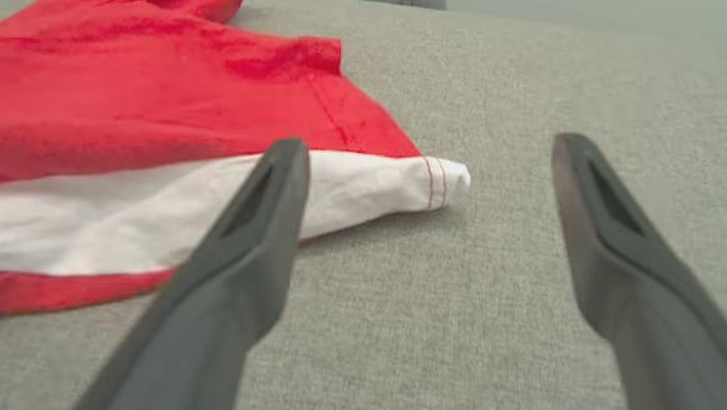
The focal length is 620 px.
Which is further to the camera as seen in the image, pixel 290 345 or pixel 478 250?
pixel 478 250

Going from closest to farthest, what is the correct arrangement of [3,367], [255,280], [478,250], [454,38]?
1. [255,280]
2. [3,367]
3. [478,250]
4. [454,38]

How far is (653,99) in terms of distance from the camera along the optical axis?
335mm

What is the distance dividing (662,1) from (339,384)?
0.693m

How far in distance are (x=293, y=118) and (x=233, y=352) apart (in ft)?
0.694

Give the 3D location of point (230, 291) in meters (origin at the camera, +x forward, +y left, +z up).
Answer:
(0.082, 0.017, -0.011)

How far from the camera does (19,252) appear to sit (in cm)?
21.0

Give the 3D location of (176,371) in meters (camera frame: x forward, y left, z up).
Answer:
(0.071, 0.020, -0.018)

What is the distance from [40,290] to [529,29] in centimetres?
32.0

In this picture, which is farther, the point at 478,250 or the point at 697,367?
the point at 478,250

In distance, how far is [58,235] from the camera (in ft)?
0.711

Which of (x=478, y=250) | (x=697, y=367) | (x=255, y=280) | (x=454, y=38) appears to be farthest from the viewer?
(x=454, y=38)

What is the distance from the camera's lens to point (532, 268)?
23.8 centimetres

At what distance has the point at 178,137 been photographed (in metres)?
0.220

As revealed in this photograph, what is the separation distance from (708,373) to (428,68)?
29.3 centimetres

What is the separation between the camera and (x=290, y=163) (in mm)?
100

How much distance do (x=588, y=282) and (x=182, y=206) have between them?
16.2 cm

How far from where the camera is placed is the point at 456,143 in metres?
0.290

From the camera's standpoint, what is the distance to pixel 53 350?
0.688 feet

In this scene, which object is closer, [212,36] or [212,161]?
[212,161]

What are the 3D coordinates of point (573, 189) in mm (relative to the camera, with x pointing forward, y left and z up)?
(92, -32, 2)

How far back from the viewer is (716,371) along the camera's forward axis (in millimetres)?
65

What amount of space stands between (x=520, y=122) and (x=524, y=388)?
0.145m
